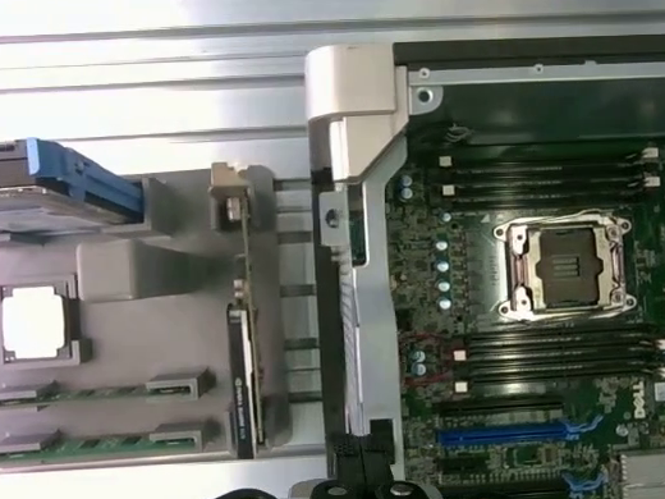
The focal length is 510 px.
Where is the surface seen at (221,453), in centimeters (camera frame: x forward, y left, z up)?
(37.1, 8.3, -15.3)

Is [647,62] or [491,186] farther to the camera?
[491,186]

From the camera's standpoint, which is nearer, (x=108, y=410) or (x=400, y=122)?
(x=400, y=122)

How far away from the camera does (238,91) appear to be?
1.270 ft

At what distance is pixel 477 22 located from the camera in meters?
0.39

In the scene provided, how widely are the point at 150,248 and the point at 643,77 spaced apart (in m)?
0.25

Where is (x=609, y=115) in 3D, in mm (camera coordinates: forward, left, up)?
(312, -172, 83)

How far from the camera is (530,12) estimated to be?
0.39m

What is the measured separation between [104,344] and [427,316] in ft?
0.77

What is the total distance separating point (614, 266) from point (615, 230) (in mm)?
26

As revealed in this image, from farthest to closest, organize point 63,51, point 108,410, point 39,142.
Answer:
point 63,51, point 108,410, point 39,142

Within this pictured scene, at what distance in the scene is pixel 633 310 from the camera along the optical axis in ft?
1.19

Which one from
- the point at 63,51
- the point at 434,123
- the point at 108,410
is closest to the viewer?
the point at 434,123

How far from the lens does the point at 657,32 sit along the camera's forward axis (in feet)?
1.29

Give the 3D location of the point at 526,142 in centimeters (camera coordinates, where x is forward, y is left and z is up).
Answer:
(36.2, -13.9, 7.6)

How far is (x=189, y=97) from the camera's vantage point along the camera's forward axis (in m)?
0.39

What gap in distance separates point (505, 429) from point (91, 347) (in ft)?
1.00

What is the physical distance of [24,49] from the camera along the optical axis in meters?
0.39

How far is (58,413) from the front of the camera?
359 millimetres

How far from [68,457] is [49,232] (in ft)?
0.52

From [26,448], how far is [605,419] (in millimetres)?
410

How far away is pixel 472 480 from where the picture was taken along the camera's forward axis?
0.35 meters
